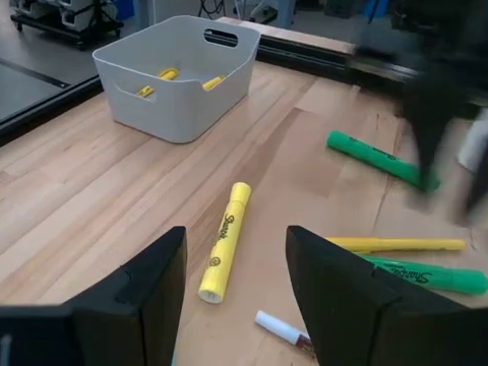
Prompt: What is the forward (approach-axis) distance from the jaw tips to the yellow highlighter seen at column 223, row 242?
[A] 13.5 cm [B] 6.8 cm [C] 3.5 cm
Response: [A] 13.5 cm

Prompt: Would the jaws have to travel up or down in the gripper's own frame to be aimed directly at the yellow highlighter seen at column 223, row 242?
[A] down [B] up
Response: [A] down

